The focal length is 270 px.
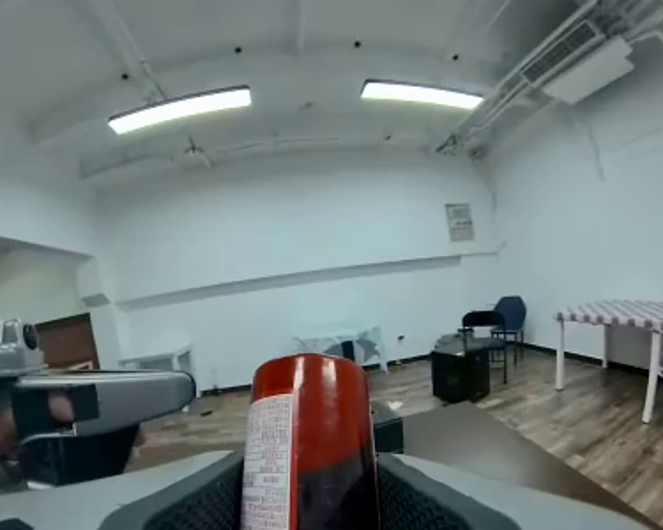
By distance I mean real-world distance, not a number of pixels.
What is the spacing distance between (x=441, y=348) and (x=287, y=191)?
9.233ft

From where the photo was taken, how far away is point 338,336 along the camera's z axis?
268.0 centimetres

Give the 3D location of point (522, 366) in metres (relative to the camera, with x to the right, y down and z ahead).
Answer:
(2.440, 1.161, 2.855)

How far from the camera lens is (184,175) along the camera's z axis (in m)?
3.593

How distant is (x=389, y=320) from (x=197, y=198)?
3255mm

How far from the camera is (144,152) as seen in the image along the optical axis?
312.1 centimetres

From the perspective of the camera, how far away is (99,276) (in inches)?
121.44

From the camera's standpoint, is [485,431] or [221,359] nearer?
[485,431]

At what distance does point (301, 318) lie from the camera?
3.633 m

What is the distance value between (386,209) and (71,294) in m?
4.895

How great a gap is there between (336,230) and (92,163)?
3597 millimetres

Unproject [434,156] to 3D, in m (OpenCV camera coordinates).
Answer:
(1.602, -1.743, 4.150)

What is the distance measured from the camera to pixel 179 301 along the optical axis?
3433 mm

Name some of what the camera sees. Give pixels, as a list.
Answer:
- bottle (310,481)

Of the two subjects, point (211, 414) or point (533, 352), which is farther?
point (533, 352)

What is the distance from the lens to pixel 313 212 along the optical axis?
12.410ft

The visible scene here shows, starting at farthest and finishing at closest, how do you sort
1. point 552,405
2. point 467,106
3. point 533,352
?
point 533,352, point 467,106, point 552,405

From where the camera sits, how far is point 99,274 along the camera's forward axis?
3094 millimetres
